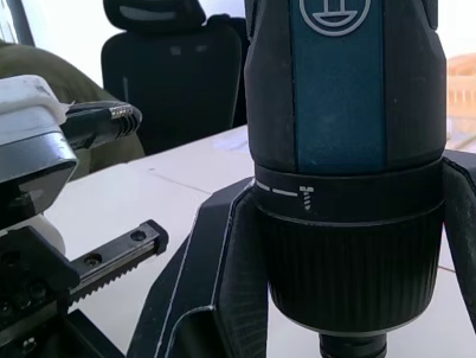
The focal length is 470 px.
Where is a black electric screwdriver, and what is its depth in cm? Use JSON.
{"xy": [347, 66], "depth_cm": 7.6}
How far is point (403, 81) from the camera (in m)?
0.077
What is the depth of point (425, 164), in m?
0.083
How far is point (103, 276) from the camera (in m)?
0.159
